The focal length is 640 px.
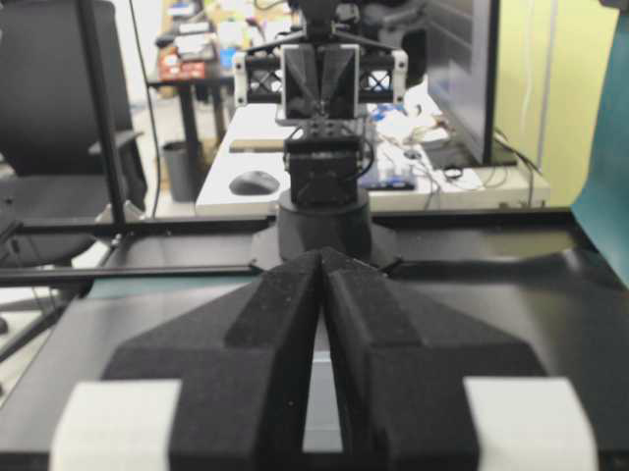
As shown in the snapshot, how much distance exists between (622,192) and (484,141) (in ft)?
0.989

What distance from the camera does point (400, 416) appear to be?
0.075 m

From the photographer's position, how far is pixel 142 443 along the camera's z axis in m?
0.068

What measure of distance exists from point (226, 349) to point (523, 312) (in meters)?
0.663

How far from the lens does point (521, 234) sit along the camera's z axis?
853 millimetres

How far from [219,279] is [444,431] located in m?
0.720

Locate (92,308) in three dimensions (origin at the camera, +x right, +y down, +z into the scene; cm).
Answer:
(-24.6, 7.2, 72.2)

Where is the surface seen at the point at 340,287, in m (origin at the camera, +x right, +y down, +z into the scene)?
(0.005, 0.008, 0.116)

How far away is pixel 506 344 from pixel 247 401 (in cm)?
3.5

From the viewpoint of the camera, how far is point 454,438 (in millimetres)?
69

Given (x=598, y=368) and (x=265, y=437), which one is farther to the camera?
(x=598, y=368)

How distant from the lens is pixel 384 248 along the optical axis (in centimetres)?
79.3

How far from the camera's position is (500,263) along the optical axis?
0.788 metres

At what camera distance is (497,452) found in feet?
0.218

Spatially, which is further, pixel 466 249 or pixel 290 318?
pixel 466 249

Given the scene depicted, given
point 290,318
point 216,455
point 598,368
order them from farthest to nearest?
point 598,368
point 290,318
point 216,455

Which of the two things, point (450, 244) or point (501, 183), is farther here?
point (501, 183)

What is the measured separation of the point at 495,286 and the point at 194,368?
27.70 inches

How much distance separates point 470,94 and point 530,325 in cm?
55.0

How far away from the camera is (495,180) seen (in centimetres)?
115.9

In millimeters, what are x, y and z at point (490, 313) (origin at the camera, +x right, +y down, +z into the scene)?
(197, 75, 698)

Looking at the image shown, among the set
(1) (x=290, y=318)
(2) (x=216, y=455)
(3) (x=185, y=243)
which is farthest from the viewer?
(3) (x=185, y=243)

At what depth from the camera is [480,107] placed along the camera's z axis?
1039 millimetres
